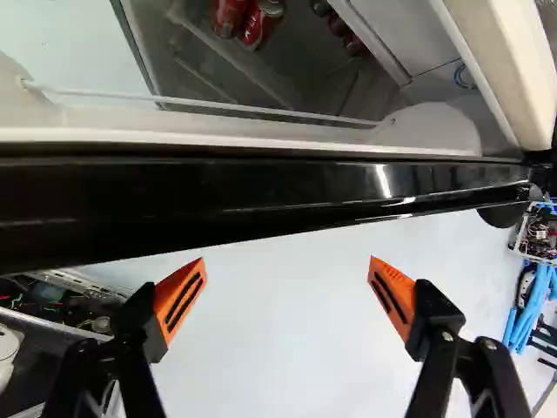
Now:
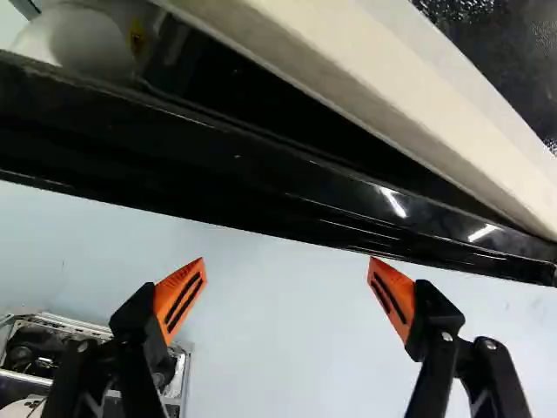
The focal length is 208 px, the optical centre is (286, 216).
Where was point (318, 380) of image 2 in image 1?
[277, 348]
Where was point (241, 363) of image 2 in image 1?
[200, 322]
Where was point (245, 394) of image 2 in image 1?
[201, 353]
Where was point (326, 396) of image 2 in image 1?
[282, 364]
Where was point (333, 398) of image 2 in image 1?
[289, 366]
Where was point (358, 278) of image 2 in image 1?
[328, 253]
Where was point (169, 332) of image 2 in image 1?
on the gripper
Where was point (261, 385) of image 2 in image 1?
[219, 346]
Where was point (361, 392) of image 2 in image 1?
[316, 363]
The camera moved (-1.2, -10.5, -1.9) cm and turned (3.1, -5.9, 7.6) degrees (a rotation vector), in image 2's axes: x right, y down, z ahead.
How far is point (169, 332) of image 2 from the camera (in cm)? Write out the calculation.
Match in image 1: it moves with the camera, so can't triangulate
Depth by eye: about 12.8 cm
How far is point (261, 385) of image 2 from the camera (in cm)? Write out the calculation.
Match in image 1: (219, 346)
Lens distortion: small
With the camera's turn undone = (219, 346) rotated by (-3.1, 5.9, -7.6) degrees = (258, 365)
Parallax in y = 365 - 385 = -20 px
Pixels from centre = 365 - 216 = 149 px
Depth = (focal length * move down - pixels from centre * move ahead) / parallax = (208 * (-10.5) - 149 * (-1.9)) / (-20) = (-2184 - (-283.1)) / (-20) = -1900.9 / (-20) = 95.0 cm
